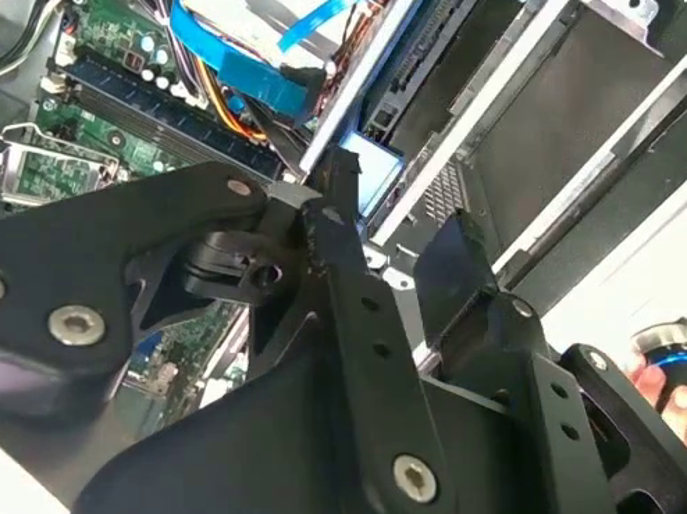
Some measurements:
[request] Which one is more in the foreground, point (x=683, y=86) or point (x=340, y=139)?
[reply] Point (x=683, y=86).
[request] What depth would a depth sensor at the camera report for point (x=344, y=45), in inches?
[reply] 10.0 inches.
[request] Would you say point (x=298, y=150) sits under 20 inches away from the camera? Write 1 for yes and 0 for no.
[reply] 1
[request] Say whether point (x=555, y=253) sits closer to the lens than point (x=36, y=40) does. Write 1 for yes and 0 for no.
[reply] 1
[request] Report the depth value at point (x=655, y=452). (in inches)
[reply] 3.8 inches.
